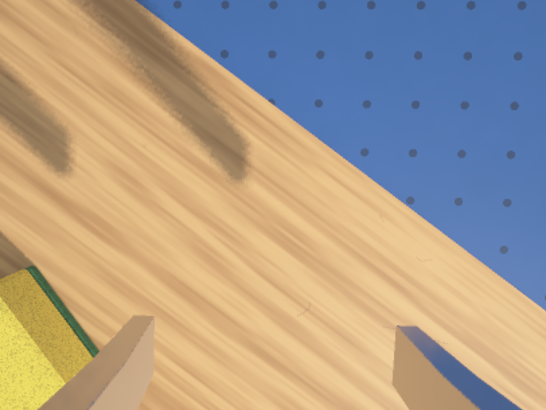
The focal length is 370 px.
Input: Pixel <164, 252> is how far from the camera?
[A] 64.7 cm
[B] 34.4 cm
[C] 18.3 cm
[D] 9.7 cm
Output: C
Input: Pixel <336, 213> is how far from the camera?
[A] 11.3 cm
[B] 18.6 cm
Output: B
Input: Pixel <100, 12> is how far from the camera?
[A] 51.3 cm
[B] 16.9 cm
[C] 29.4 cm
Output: B
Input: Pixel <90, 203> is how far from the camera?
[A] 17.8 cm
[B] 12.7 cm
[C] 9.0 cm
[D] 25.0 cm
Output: A
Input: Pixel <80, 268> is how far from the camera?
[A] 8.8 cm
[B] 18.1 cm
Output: B
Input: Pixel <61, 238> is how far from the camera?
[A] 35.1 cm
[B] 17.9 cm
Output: B
